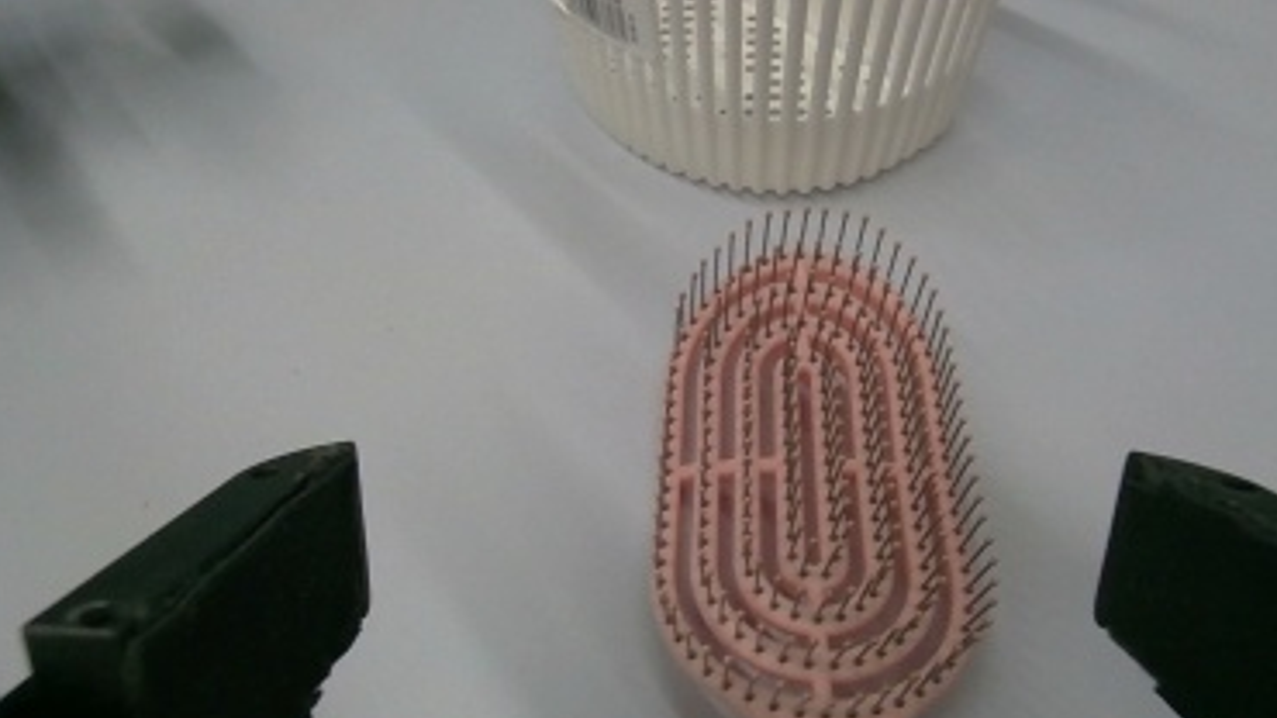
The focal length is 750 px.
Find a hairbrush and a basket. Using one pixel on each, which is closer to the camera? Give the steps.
Hairbrush: at (812, 471), depth: about 17.4 cm
Basket: at (778, 84), depth: about 20.0 cm
Compare the depths: 17.4 < 20.0
Closer: hairbrush
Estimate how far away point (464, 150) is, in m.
0.263
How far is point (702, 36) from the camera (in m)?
0.192
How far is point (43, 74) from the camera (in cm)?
31.8
